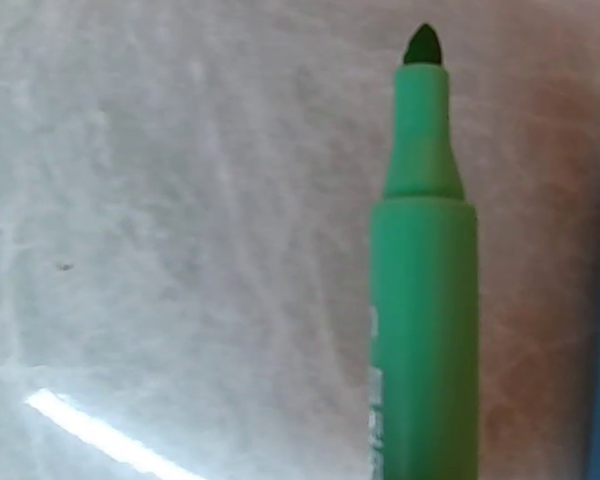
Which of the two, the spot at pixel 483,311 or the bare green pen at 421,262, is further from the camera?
That would be the spot at pixel 483,311.
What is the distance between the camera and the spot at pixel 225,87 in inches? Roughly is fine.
The depth is 6 inches.
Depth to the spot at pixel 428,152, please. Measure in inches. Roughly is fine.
The camera is 3 inches from the spot at pixel 428,152.
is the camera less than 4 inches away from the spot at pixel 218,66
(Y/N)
N
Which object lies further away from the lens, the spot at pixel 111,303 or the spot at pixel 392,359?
Probably the spot at pixel 111,303.
